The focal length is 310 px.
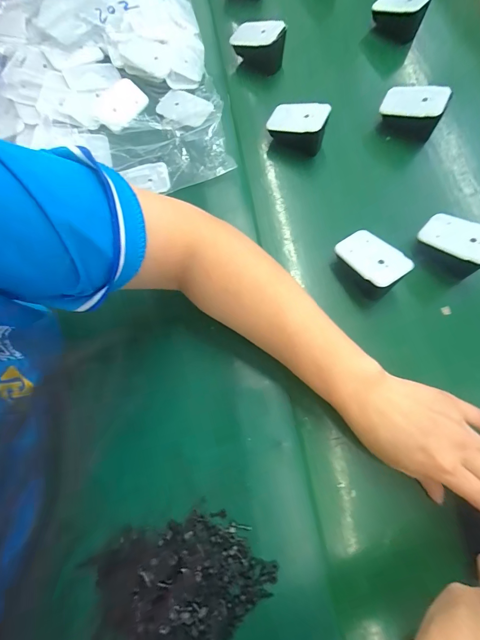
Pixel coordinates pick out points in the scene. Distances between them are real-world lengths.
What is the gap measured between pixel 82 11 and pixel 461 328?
102.5 cm

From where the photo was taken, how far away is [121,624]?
245 mm

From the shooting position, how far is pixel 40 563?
0.853 feet

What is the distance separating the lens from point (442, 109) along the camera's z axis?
35.9cm

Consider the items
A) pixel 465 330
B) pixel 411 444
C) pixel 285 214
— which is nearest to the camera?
pixel 411 444

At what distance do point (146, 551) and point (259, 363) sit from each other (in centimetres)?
18.2

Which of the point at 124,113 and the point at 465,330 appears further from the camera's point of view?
the point at 465,330

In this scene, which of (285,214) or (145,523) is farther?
(285,214)

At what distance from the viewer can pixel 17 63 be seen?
0.39 m

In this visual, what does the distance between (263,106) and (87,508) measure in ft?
1.69

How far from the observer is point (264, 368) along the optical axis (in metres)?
0.30

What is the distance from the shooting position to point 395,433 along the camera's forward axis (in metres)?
0.23

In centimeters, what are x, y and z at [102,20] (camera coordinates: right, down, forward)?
(-17.1, -37.2, 38.8)

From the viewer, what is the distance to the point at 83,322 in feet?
1.05

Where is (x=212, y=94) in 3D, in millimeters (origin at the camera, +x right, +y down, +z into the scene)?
(-33, -273, 378)

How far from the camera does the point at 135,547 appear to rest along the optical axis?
0.854 ft

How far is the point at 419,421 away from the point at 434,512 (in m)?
0.10

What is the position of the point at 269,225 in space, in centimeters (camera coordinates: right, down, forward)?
(3.4, -10.8, 35.6)

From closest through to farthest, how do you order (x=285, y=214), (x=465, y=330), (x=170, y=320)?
(x=170, y=320) < (x=285, y=214) < (x=465, y=330)

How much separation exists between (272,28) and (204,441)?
50.7 centimetres

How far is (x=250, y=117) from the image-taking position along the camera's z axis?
1.388 ft

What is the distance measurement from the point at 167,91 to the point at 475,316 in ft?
2.90

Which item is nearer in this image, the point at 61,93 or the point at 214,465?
the point at 214,465
